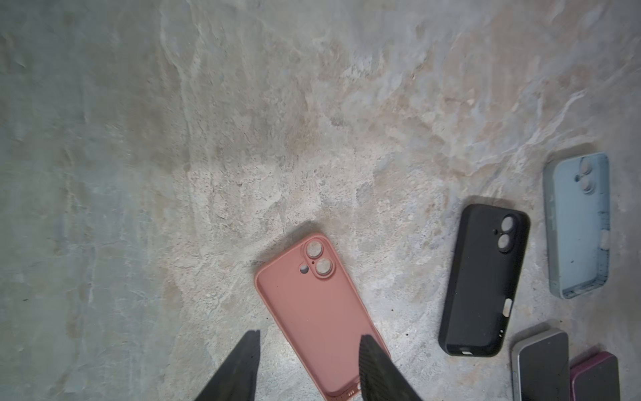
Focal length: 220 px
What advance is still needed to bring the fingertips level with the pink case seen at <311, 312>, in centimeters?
About 8.7 cm, forward only.
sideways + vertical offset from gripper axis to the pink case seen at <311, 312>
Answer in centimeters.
The gripper should go 0.4 cm to the right and 8.2 cm down.
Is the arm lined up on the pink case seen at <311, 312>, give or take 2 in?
no
